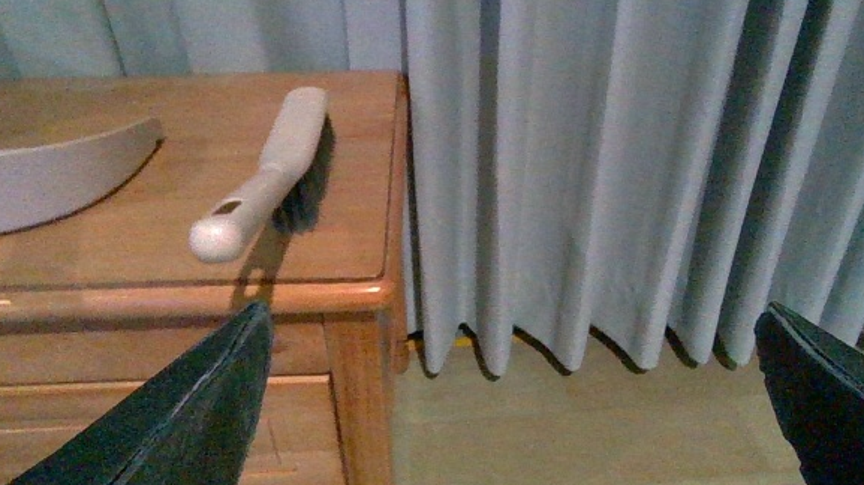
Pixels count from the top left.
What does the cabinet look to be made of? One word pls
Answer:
Wood
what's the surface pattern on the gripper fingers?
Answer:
fine diagonal lines
If the hand keeps moving straight where it points, how far until the fingertips are level with the brush at pixel (265, 186)? Give it in cm.
Answer:
23.5 cm
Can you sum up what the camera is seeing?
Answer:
A pale long-handled item and a curved light-colored object sit on top of a brown cabinet next to a long hanging curtain, with dark gripper fingers at the edges.
